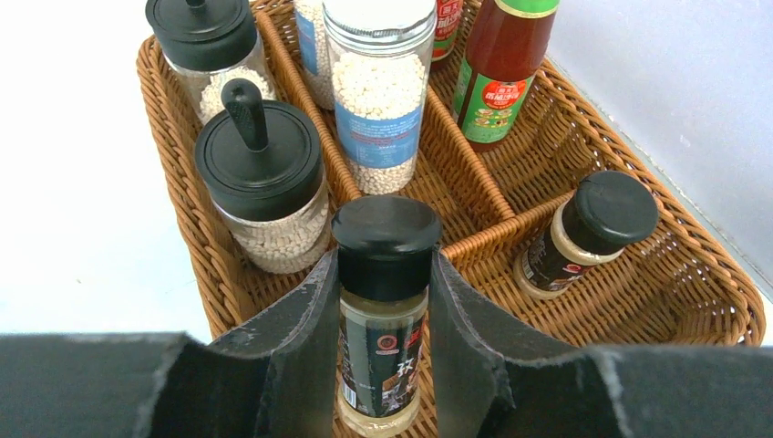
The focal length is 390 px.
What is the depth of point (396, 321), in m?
0.143
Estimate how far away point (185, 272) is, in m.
0.287
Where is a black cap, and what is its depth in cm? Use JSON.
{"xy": [385, 224], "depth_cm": 13.9}
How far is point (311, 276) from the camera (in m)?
0.119
